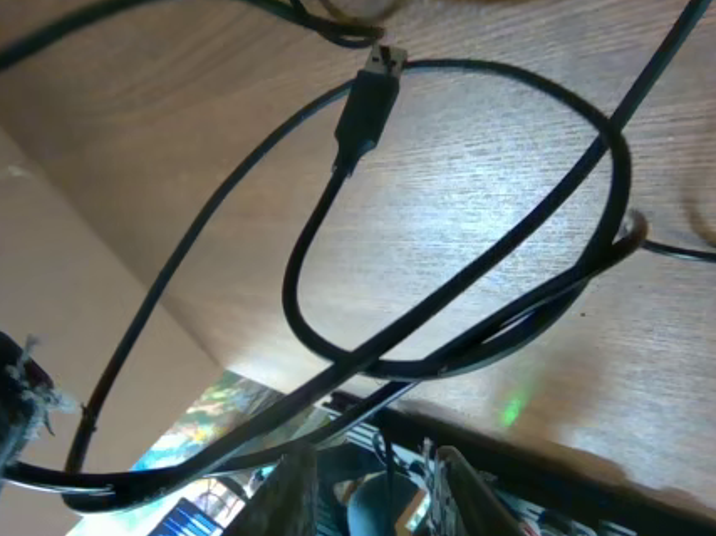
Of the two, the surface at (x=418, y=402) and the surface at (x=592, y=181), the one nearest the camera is the surface at (x=592, y=181).
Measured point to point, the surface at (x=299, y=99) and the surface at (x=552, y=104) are 0.132 meters apart.
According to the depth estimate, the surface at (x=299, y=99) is 0.271 meters from the camera.
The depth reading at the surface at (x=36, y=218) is 0.715 meters.
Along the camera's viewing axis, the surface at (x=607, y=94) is 0.168 meters out.
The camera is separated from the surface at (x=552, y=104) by 0.183 meters.
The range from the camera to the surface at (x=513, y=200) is 0.225 meters.
